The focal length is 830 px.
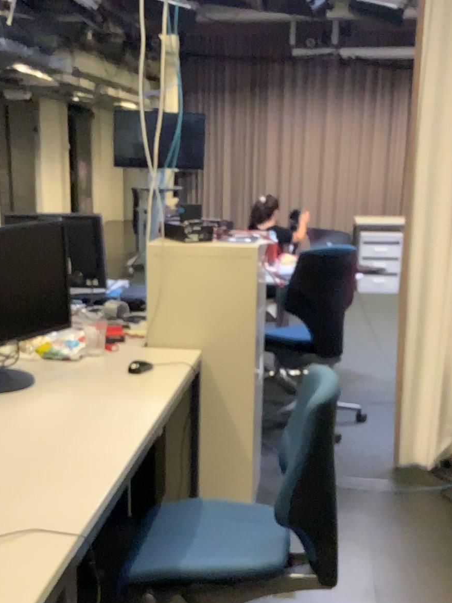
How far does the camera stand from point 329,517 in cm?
210

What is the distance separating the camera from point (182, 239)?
3.17 m

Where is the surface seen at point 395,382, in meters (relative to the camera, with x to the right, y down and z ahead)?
(0.80, 0.38, 3.94)

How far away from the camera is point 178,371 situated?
2.71 meters

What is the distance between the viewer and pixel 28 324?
103 inches

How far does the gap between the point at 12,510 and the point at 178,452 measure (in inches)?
57.8

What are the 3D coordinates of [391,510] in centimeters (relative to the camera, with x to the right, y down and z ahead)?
(70, 88, 347)

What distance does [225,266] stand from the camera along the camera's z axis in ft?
9.90

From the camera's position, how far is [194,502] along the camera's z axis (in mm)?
2464

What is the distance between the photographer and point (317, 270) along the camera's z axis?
420cm

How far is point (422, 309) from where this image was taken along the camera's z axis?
3797 mm

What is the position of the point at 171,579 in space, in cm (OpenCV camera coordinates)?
(-14, 69, 202)

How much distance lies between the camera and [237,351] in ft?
10.1
